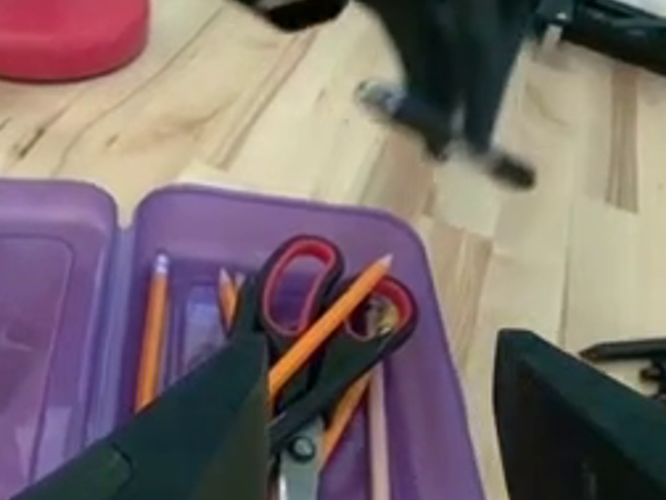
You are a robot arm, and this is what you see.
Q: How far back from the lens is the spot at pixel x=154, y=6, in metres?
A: 0.601 metres
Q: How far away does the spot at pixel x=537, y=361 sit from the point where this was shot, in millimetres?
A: 95 millimetres
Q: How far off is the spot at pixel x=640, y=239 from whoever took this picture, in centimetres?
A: 53.3 centimetres
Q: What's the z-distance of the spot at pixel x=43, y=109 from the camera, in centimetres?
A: 48.3 centimetres
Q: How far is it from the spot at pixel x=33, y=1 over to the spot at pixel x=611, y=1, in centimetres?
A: 50.8 centimetres
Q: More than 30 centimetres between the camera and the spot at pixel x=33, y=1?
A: Yes
